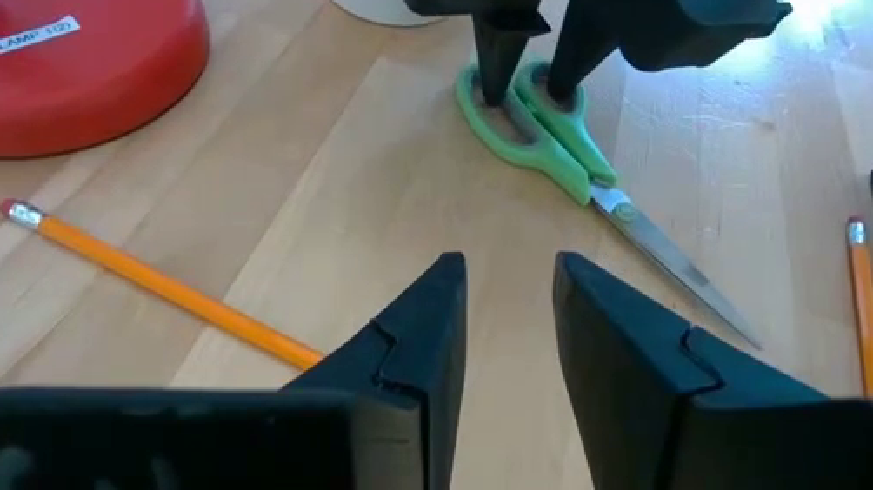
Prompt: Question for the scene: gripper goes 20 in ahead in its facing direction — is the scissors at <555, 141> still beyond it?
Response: Nope

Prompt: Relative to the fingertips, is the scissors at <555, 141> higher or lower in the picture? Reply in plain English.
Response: In the picture, the scissors at <555, 141> appears higher than the fingertips.

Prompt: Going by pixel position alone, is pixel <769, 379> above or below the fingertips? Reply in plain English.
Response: Pixel <769, 379> appears below the fingertips in the picture.

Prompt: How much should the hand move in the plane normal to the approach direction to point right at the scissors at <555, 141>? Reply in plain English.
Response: To center the scissors at <555, 141> on the tool axis, the gripper moves 1.8 in right and 1.0 in down.

